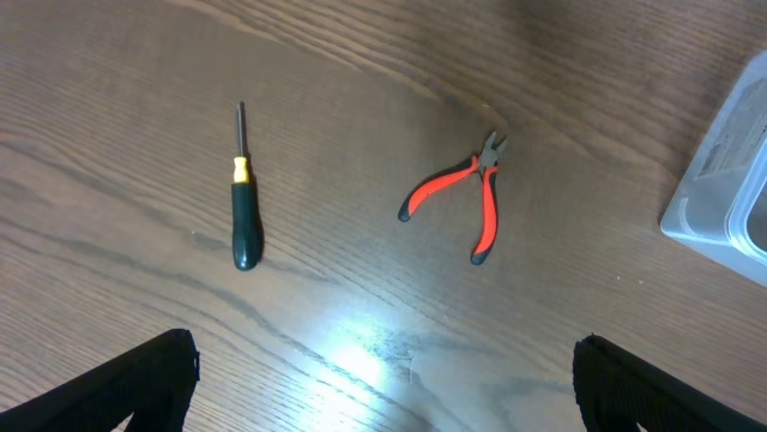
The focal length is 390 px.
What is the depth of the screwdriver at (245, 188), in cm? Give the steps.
Actual size ≈ 15.2 cm
Endpoints: (243, 103), (247, 269)
Size in the image = sqrt((247 - 243)^2 + (269 - 103)^2) = 166 px
Depth = focal length * actual size / size in the image = 390 * 15.2 / 166 = 35.7 cm
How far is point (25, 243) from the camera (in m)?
0.378
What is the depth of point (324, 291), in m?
0.345
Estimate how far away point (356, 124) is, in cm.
34.6
